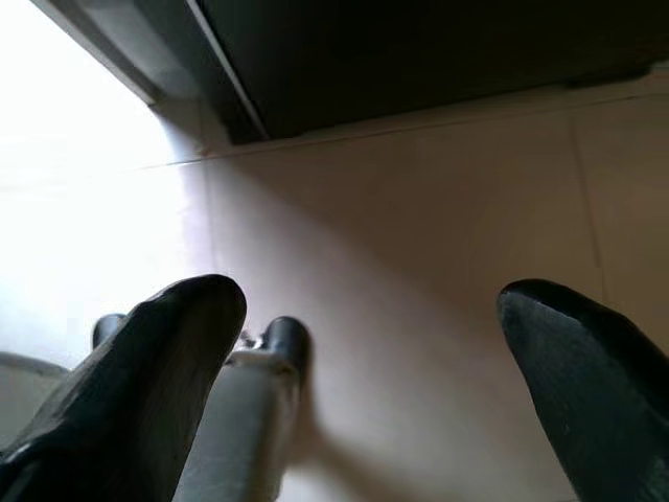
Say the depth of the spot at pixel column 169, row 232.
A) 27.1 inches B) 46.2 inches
A) 27.1 inches
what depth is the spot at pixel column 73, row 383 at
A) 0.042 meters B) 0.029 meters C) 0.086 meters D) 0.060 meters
D) 0.060 meters
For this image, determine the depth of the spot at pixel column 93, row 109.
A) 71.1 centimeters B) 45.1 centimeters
A) 71.1 centimeters
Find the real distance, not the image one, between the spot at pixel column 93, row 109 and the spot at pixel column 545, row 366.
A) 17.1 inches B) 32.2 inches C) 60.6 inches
B) 32.2 inches
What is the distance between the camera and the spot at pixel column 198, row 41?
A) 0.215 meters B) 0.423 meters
B) 0.423 meters
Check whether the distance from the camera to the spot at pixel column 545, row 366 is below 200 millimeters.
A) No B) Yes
B) Yes
